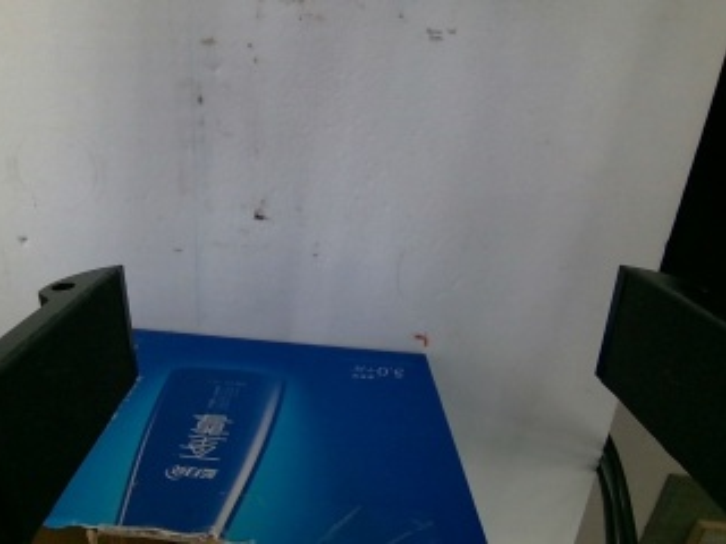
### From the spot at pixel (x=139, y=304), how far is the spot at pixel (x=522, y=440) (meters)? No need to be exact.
0.29 m

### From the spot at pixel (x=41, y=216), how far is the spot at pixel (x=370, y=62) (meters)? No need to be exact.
0.22 m

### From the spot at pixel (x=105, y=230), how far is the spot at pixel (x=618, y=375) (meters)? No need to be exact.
0.30 m

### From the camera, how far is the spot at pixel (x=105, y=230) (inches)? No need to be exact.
12 in

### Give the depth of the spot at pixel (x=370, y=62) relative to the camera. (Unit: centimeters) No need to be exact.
28 cm

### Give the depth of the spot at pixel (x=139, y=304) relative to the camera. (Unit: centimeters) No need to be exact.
32 cm

